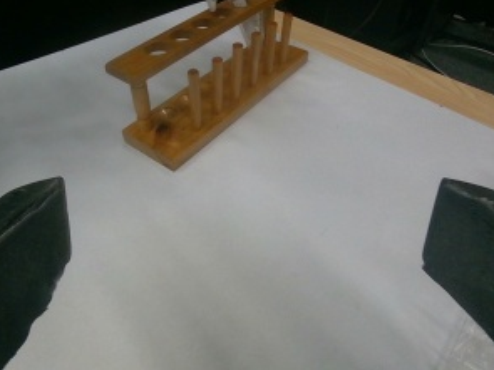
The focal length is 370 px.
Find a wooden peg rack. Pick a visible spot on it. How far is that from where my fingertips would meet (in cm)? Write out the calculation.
Where the fingertips would meet: at (237, 191), depth ≈ 11.2 cm
Wooden peg rack: at (173, 129), depth ≈ 34.1 cm
Ahead = object depth - fingertip depth = 34.1 - 11.2 = 22.9 cm
Right of the fingertips ≈ -4.2 cm
Down from the fingertips ≈ -4.4 cm
Straight-line distance = √(ahead² + right² + down²) = √(22.9² + (-4.2)² + (-4.4)²) = 23.7 cm
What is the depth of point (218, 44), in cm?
49.4
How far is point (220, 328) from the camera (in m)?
0.225
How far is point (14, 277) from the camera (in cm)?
6.6
